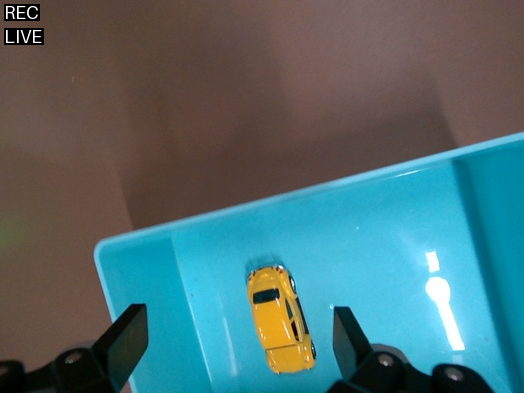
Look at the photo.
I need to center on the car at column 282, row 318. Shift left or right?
right
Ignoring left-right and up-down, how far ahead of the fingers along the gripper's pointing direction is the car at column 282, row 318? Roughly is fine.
12 cm
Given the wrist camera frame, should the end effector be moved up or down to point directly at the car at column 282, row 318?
down
